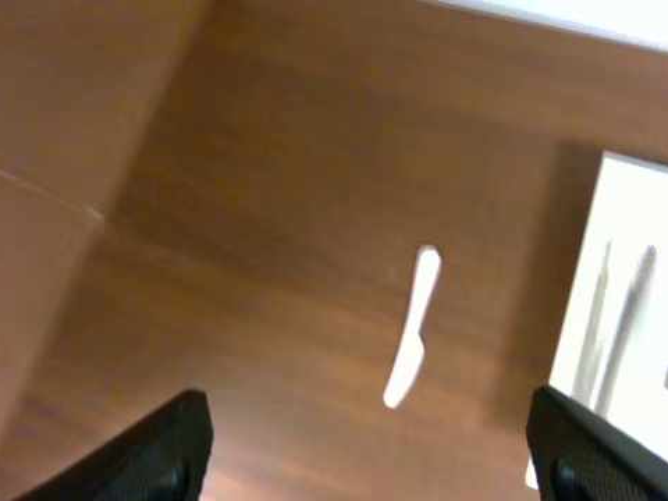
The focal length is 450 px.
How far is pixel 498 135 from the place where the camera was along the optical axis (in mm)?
519

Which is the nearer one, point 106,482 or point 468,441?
point 106,482

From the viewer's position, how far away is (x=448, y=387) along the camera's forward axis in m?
0.465

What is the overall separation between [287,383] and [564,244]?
339mm

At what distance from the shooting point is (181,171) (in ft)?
1.899

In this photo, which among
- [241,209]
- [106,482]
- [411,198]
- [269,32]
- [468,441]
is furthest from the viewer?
[269,32]

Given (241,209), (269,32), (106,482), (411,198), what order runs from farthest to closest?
(269,32) → (241,209) → (411,198) → (106,482)

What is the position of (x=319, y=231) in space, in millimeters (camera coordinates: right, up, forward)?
(-16, 22, 529)

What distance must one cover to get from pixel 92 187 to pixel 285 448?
15.34 inches

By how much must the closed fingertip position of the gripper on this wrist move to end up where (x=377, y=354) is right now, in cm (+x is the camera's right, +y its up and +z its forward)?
(4.0, -7.8, 39.1)

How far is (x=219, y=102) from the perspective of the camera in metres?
0.595

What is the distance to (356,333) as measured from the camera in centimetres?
49.5

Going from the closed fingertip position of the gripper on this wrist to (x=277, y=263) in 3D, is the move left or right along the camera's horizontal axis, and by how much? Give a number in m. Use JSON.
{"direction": "left", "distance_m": 0.071}

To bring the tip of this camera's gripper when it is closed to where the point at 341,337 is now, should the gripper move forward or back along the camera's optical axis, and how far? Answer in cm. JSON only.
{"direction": "forward", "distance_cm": 40.2}

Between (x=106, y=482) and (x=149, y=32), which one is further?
(x=149, y=32)

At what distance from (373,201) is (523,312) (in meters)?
0.208

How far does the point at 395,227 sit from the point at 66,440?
1.433 ft

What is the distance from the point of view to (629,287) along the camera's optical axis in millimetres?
453

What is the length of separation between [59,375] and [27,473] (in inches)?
4.20

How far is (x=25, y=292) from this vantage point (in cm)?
54.3

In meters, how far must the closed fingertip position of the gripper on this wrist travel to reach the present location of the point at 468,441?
0.410

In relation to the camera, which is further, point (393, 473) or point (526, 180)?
point (526, 180)

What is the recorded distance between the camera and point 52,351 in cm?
55.1

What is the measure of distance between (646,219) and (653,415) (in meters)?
0.204

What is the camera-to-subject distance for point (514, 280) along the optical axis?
478 millimetres

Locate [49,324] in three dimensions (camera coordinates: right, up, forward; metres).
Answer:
(-0.332, -0.087, 0.557)

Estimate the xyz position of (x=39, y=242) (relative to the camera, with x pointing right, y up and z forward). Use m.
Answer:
(-0.339, 0.009, 0.550)
